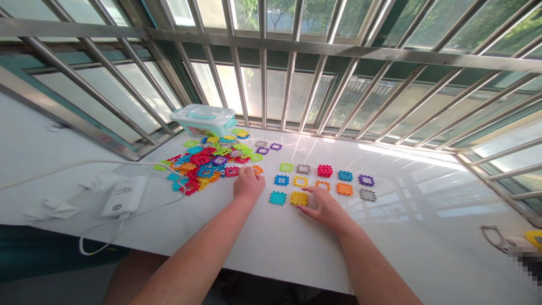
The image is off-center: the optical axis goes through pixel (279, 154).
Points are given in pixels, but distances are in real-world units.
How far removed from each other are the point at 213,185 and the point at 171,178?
0.162 meters

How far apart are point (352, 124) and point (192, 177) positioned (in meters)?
4.258

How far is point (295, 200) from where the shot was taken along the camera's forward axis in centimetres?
41.4

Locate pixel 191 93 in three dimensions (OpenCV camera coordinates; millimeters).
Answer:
(-454, -416, 674)

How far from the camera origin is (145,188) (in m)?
0.428

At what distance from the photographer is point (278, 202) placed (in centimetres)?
41.8

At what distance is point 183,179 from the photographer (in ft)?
1.530

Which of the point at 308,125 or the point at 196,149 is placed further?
the point at 308,125

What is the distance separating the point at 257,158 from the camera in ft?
1.816

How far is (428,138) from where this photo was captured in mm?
627

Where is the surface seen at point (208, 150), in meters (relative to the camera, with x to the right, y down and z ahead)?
(-0.297, -0.026, 0.553)

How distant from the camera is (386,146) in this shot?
27.99 inches

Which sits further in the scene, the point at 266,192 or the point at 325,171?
the point at 325,171

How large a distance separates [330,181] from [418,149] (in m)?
0.604

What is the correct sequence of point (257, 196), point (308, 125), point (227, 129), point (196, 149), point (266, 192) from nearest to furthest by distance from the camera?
point (257, 196) < point (266, 192) < point (196, 149) < point (227, 129) < point (308, 125)

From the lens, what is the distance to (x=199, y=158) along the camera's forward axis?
0.515m

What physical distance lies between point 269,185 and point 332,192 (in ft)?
0.752

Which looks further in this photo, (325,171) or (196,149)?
(196,149)

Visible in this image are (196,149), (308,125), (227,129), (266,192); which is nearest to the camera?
(266,192)

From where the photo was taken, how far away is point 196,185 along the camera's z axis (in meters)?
0.444

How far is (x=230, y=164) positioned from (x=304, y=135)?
42.0 centimetres

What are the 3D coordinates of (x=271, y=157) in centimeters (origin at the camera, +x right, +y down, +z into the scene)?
(-5.5, 2.6, 93.7)

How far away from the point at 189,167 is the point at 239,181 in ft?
0.731
